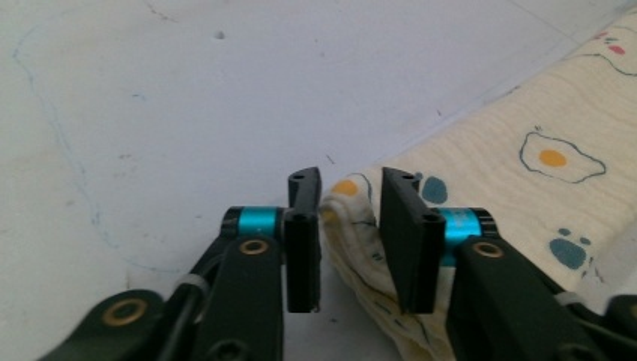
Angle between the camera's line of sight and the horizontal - 58 deg
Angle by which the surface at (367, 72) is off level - 0 deg
